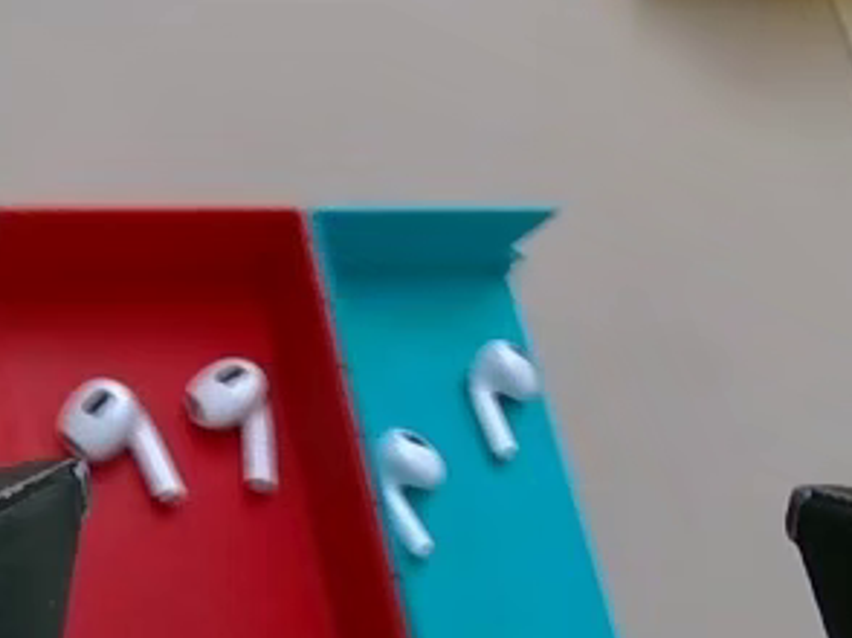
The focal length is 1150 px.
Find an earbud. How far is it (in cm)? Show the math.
Position in the image: (102, 416)
Opposite edges: (74, 392), (179, 496)
Span in pixels = √((179 - 74)² + (496 - 392)²) = 148 px
Real span ≈ 3.1 cm
Distance = focal length · real span / span in pixels = 1150 · 3.1 / 148 = 24.1 cm
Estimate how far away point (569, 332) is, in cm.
32.2
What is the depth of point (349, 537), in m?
0.251
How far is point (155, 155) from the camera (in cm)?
28.7
